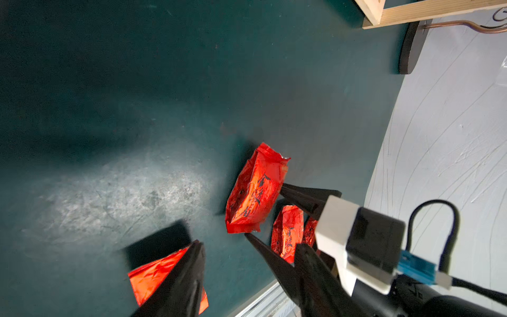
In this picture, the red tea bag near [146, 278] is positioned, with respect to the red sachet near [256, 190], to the left.
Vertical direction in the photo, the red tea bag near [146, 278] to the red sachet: up.
